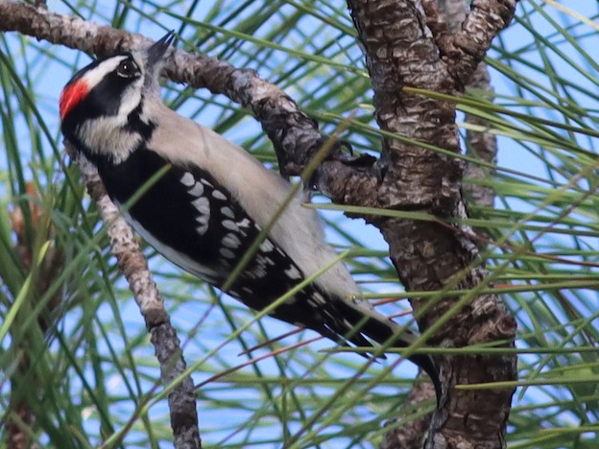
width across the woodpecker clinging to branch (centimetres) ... 4.2
